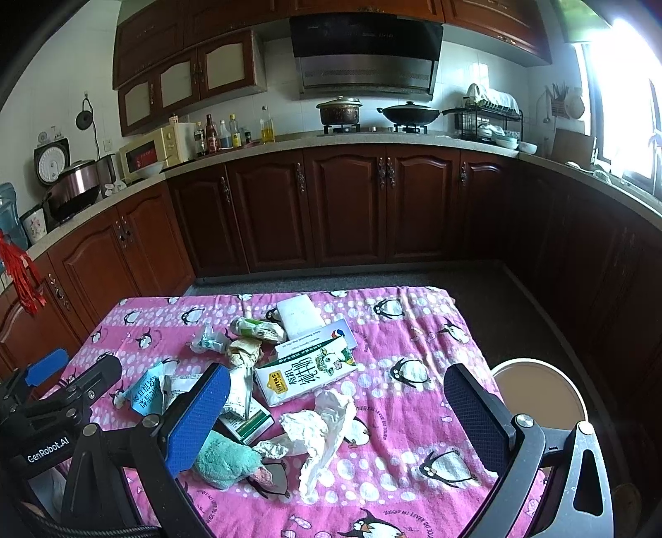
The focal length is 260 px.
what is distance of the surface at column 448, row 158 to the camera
The surface at column 448, row 158 sits about 108 centimeters away.
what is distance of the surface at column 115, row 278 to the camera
The surface at column 115, row 278 sits about 80 centimeters away.
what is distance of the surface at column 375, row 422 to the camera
The surface at column 375, row 422 sits about 27 centimeters away.
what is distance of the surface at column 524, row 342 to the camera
The surface at column 524, row 342 sits about 95 centimeters away.
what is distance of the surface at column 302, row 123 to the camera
The surface at column 302, row 123 sits about 143 centimeters away.
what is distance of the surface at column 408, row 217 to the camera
The surface at column 408, row 217 sits about 128 centimeters away.
